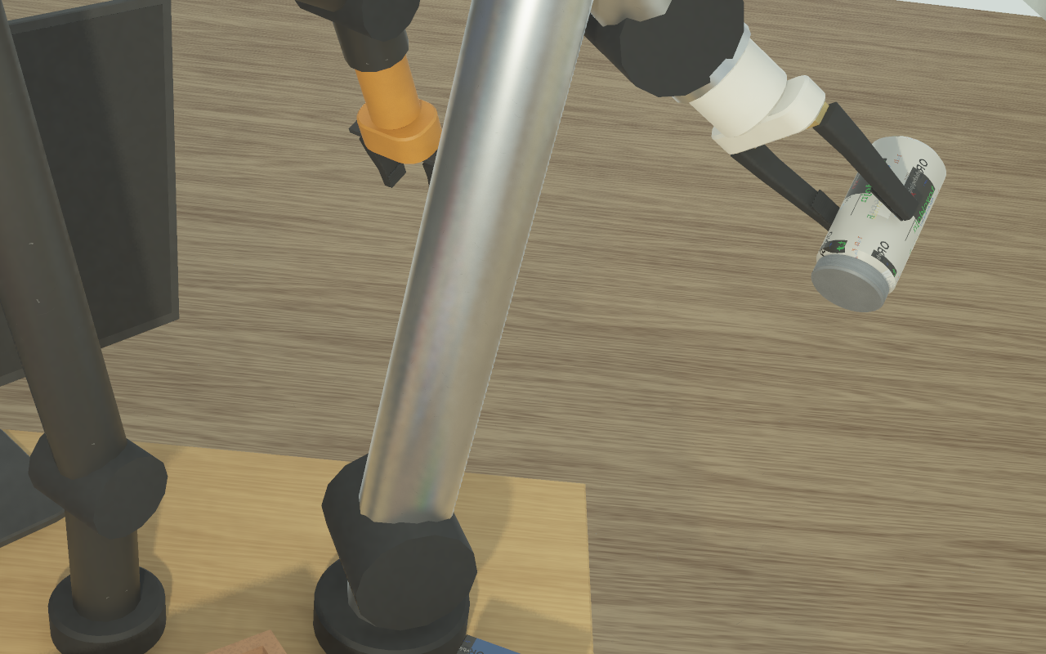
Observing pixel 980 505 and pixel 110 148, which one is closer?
pixel 110 148

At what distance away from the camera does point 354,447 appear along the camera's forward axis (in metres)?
2.584

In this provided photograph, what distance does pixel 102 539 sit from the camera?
42.72 inches

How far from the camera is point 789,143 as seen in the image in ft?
13.028

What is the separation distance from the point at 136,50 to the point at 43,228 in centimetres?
34.7

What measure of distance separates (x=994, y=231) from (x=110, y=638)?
9.939 ft

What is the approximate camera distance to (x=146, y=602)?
115.7 cm

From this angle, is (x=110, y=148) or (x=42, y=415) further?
(x=110, y=148)

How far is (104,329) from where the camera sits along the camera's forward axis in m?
1.314

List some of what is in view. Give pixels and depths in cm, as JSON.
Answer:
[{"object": "jar", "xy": [874, 232], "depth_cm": 111.5}]

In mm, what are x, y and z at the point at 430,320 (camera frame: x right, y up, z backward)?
(-68, 5, -1013)

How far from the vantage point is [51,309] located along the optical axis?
0.935m

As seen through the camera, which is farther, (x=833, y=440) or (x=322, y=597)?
(x=833, y=440)

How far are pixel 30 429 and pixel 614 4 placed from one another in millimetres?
1873

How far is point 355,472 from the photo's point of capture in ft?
3.804

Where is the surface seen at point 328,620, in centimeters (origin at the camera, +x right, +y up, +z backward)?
(-16.5, -24.9, -116.4)

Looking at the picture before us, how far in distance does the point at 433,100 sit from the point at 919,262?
1432mm

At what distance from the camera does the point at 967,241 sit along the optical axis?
3.582 m
